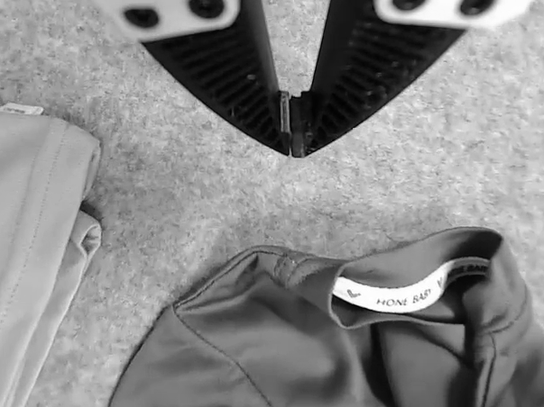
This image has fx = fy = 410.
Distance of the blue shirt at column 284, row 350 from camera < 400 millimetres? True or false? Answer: True
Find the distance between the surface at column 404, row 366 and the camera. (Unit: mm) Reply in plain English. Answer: 149 millimetres from the camera.
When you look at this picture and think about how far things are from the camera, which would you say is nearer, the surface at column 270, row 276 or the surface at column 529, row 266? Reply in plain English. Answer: That would be the surface at column 270, row 276.
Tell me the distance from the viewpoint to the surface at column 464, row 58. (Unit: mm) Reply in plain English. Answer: The camera is 209 millimetres from the surface at column 464, row 58.
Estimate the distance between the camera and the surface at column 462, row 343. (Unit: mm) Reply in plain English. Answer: Depth: 146 millimetres.
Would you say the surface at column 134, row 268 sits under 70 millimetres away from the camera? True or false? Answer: False
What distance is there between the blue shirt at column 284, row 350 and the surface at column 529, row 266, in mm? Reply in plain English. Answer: About 125 millimetres apart.
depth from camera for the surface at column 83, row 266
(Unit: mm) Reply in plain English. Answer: It's roughly 150 millimetres from the lens.
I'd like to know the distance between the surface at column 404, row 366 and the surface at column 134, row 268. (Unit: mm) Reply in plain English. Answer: I'd say 109 millimetres.
